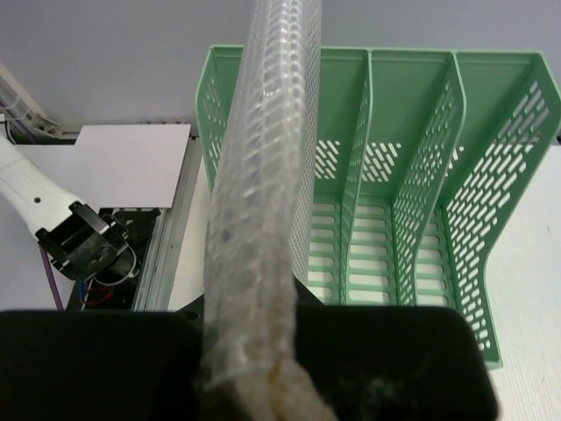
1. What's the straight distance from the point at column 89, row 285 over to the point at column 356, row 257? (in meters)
0.398 m
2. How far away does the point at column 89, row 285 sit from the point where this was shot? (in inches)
19.9 in
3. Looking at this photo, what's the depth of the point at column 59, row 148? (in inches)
25.6 in
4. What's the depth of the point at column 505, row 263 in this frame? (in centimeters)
50.1 cm
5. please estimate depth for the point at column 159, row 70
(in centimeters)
57.3 cm
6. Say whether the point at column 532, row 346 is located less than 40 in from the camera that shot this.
Yes
